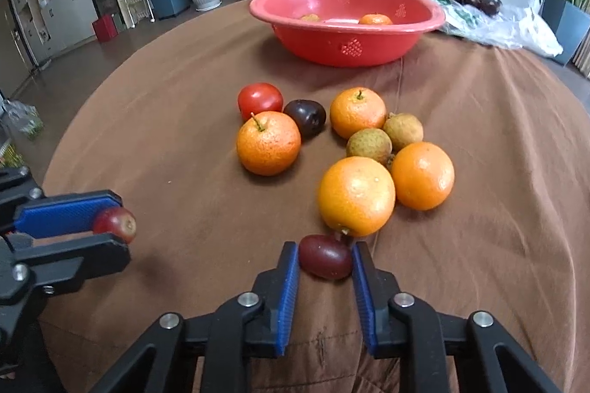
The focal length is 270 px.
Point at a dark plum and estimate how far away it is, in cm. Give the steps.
Location: (307, 116)
Edges: (296, 99), (320, 132)
Size in the image = √((320 − 296)² + (132 − 99)²) = 41 px
True size ≈ 2.5 cm
Distance from the camera = focal length × true size ÷ size in the image = 270 × 2.5 ÷ 41 = 16.5 cm
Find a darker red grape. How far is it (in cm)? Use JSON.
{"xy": [326, 256], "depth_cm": 10.6}
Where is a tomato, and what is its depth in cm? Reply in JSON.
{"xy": [260, 98], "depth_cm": 14.8}
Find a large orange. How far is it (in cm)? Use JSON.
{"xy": [355, 196], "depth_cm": 10.4}
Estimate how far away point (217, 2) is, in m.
1.820
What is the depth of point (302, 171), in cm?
14.9
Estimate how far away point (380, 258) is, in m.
0.120
